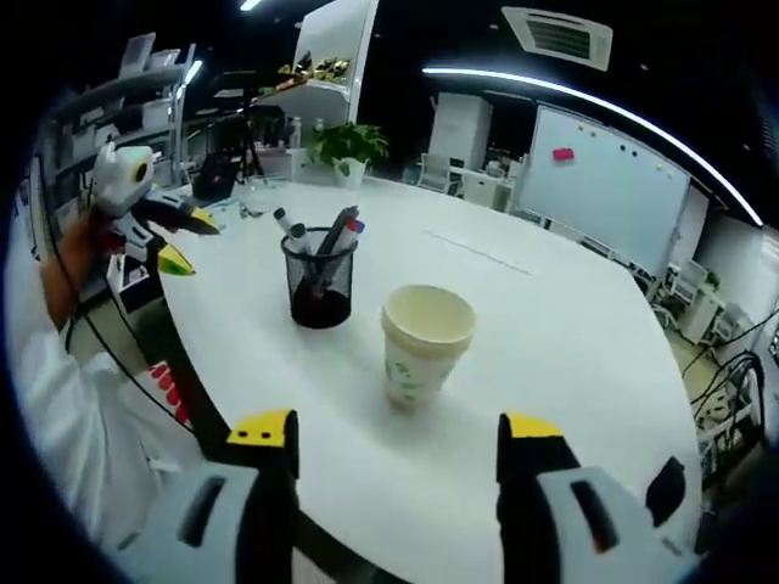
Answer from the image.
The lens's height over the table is 21.0 cm.
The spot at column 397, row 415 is 0.0 cm above the table.
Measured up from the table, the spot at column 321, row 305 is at 3.3 cm.
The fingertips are 9.7 cm off the table.
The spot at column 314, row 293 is 5.0 cm above the table.
